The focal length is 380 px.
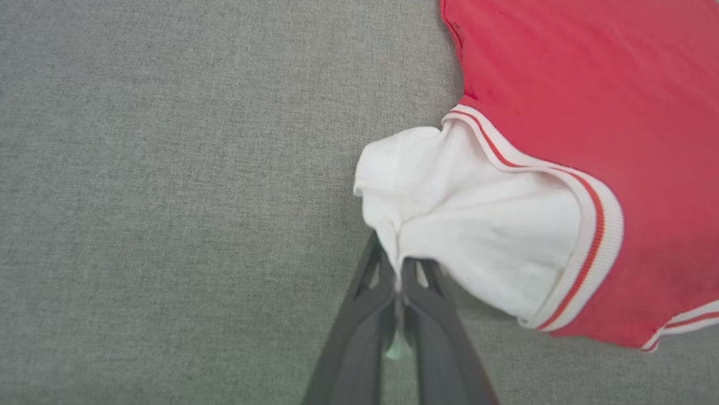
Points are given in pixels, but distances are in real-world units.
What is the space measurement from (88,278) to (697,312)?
11.38 inches

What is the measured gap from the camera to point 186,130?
0.636 ft

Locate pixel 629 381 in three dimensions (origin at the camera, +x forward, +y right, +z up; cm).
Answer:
(17.0, 12.8, -8.6)

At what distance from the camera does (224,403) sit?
162 millimetres

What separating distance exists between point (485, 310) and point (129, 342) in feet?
0.494

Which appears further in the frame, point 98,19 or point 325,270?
point 98,19

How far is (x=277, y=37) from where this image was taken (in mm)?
222

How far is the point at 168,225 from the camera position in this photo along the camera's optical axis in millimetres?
179

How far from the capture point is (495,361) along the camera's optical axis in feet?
0.555

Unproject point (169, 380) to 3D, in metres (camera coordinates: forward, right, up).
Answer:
(0.162, -0.075, -0.070)

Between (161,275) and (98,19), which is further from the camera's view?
(98,19)

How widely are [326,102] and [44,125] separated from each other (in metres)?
0.134

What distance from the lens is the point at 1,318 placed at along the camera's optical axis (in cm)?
16.5

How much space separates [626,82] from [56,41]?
13.52 inches

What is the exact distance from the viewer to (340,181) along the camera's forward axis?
0.624 feet

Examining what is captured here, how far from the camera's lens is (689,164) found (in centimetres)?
20.3

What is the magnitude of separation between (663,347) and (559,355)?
0.059 meters

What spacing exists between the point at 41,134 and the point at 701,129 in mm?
376

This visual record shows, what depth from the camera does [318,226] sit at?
183 millimetres

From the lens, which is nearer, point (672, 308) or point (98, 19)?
point (672, 308)

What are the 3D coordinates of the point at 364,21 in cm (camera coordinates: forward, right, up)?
(23.4, 0.2, 11.5)
